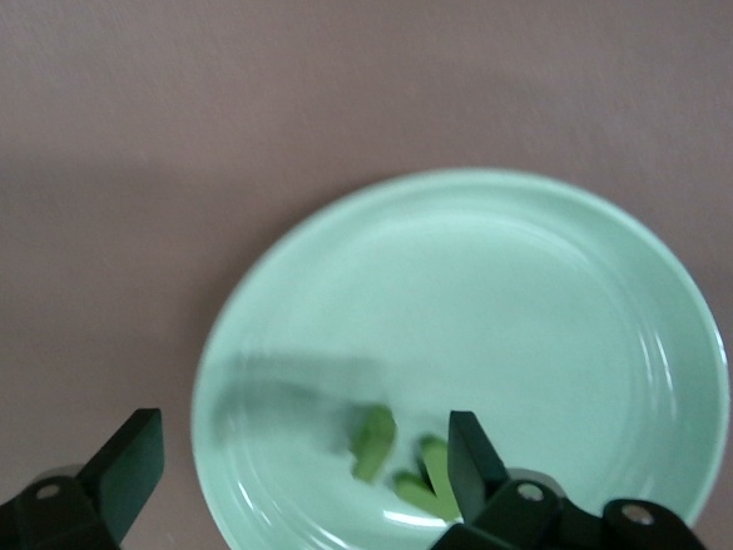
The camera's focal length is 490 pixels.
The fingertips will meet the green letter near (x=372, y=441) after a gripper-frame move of two centimetres right, two centimetres down and three centimetres forward.
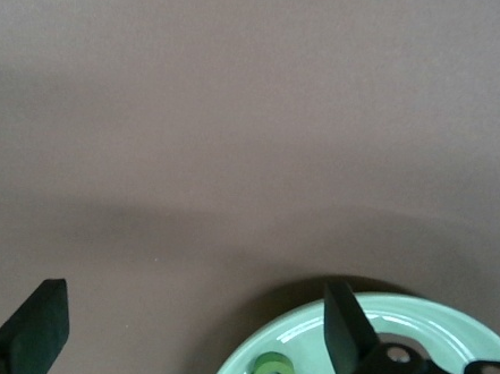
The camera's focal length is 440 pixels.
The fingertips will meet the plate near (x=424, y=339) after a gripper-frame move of thirteen centimetres right, six centimetres down and eight centimetres forward.
